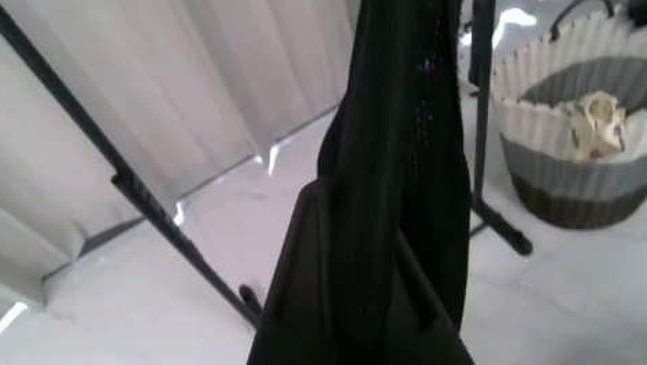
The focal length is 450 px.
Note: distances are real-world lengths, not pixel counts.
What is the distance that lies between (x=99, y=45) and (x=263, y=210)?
0.702m

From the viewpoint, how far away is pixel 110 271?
1.490m

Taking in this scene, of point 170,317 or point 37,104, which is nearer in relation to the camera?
point 37,104

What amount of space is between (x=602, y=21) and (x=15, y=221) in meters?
1.698

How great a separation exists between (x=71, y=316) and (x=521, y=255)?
139.7cm

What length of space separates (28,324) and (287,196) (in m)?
0.975

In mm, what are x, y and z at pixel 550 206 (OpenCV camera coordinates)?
(586, 64, 1185)

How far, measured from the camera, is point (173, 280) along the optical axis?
1417 millimetres

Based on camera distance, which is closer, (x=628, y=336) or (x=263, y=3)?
(x=628, y=336)

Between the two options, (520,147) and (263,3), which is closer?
(520,147)

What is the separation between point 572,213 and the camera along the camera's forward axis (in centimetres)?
116.4

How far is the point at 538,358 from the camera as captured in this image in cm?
105.5

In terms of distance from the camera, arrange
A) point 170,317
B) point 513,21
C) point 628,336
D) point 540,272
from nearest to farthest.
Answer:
point 628,336 < point 540,272 < point 170,317 < point 513,21

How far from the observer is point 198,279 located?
55.16 inches

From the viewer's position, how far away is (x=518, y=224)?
1287mm

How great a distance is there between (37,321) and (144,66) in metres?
0.929

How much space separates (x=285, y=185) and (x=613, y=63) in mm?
1000

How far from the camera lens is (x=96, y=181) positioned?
1.415 m

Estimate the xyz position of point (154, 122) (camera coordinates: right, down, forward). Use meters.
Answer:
(-0.538, -0.188, 1.394)

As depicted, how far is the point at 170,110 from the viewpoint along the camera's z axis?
139.8 centimetres

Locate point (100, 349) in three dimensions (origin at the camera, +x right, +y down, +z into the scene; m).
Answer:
(-0.688, 0.514, 1.309)

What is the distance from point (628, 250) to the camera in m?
1.172

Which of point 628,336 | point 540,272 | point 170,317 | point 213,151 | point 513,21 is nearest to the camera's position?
point 628,336
